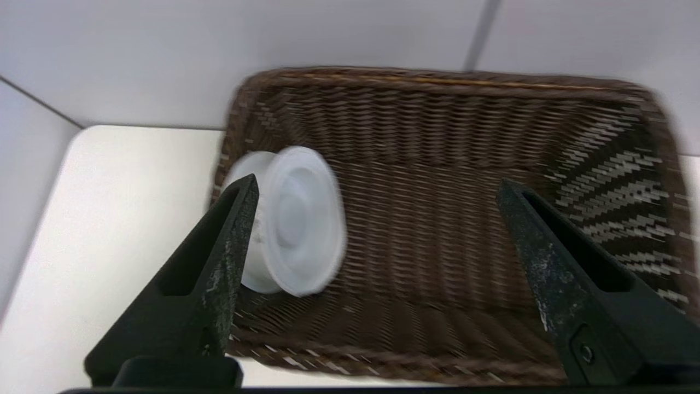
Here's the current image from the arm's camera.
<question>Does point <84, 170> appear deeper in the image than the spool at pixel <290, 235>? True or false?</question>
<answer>true</answer>
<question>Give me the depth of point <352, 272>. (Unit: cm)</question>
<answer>around 30.1cm</answer>
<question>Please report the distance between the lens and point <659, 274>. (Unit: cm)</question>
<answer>around 21.4cm</answer>
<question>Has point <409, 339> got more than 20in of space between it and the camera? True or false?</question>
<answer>false</answer>
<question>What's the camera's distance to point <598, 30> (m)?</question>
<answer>around 0.201m</answer>
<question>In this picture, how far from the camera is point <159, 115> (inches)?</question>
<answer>around 14.1in</answer>
